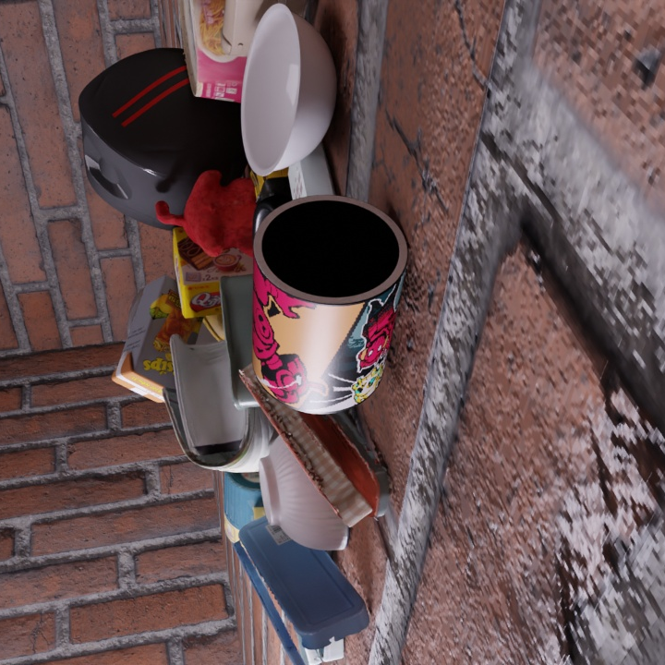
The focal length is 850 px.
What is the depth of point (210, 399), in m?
0.851
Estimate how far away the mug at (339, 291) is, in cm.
49.4
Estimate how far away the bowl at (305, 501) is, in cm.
73.8
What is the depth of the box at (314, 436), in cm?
62.3
